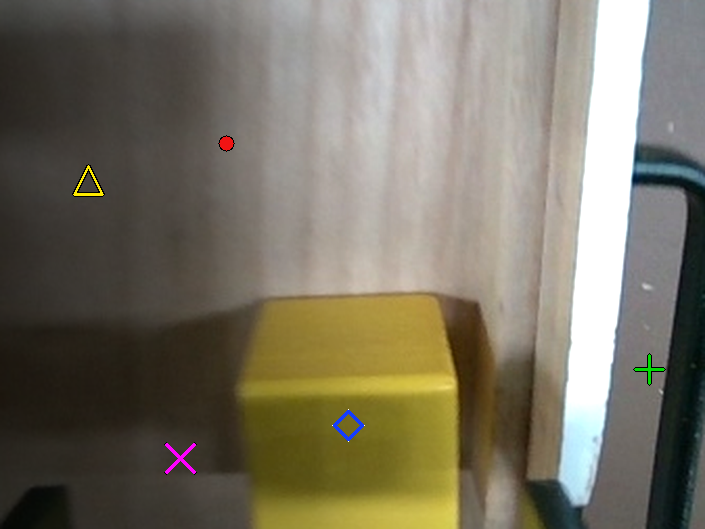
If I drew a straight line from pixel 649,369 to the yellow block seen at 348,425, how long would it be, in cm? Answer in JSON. {"result_cm": 24.4}
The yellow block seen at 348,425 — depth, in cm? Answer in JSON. {"result_cm": 16.5}
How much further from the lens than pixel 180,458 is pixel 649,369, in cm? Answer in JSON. {"result_cm": 15.2}
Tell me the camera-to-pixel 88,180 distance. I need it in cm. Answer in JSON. {"result_cm": 18.7}
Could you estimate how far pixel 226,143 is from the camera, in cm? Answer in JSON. {"result_cm": 18.3}
